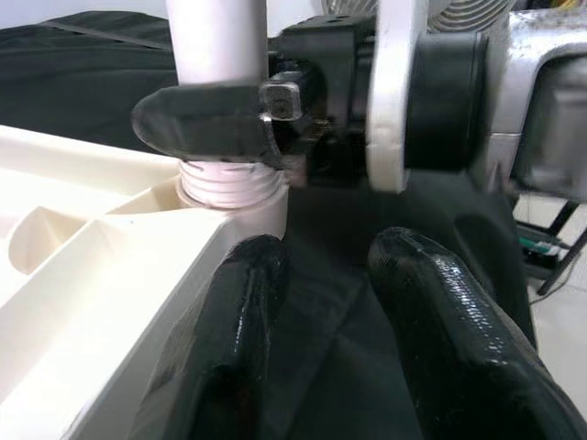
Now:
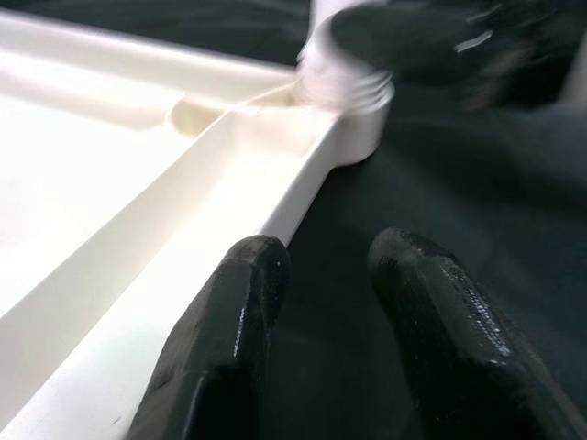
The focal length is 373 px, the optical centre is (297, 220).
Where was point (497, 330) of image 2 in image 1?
on the gripper
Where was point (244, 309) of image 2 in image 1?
on the gripper
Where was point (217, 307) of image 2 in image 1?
on the gripper
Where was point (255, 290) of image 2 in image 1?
on the gripper
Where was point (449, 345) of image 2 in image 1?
on the gripper
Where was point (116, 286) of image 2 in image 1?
out of view
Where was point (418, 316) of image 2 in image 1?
on the gripper
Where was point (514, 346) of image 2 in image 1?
on the gripper
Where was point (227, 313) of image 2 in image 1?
on the gripper
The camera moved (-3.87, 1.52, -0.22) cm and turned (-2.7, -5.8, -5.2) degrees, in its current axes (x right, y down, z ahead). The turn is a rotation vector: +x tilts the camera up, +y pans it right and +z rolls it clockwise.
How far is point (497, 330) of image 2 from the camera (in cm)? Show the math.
Same point in image 1: it moves with the camera, so can't triangulate
Depth ≈ 5.9 cm
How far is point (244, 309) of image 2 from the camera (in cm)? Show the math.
Same point in image 1: it moves with the camera, so can't triangulate
Depth ≈ 6.4 cm
